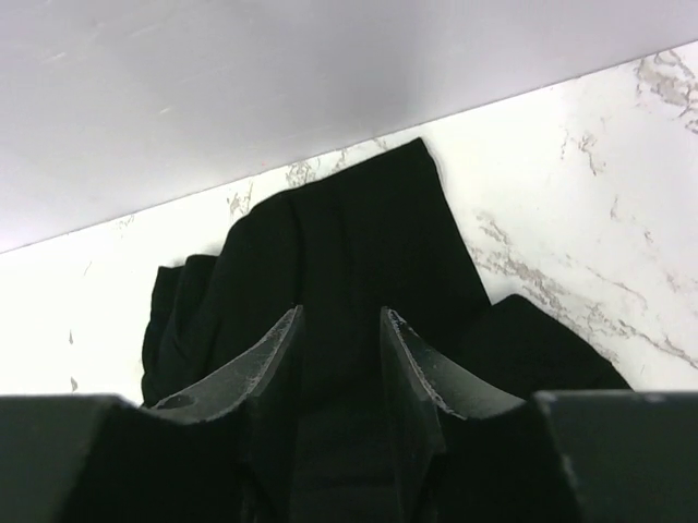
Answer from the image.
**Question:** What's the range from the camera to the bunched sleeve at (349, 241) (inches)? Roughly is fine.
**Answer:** About 8 inches.

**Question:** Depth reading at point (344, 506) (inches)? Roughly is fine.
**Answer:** About 7 inches.

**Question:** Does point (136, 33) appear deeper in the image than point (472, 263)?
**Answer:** No.

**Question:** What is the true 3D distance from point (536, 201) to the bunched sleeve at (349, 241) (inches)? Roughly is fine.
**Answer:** About 3 inches.

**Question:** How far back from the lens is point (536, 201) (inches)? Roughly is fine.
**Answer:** About 7 inches.

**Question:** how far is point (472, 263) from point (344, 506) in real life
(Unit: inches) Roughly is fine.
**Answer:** About 5 inches.

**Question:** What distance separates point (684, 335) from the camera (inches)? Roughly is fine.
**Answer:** About 6 inches.

